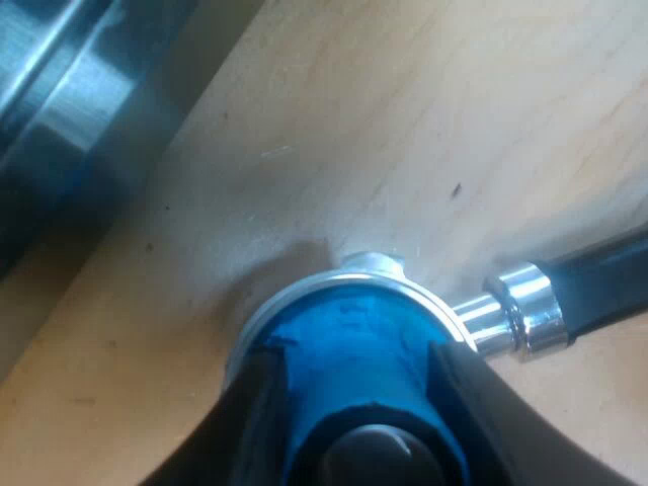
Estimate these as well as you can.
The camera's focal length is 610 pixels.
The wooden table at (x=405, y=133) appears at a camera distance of one hundred sixty-one millimetres.
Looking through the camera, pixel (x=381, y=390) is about eighty-six millimetres away.
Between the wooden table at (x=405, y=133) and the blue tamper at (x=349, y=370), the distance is eighty-four millimetres.
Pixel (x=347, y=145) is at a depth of one hundred fifty-eight millimetres.
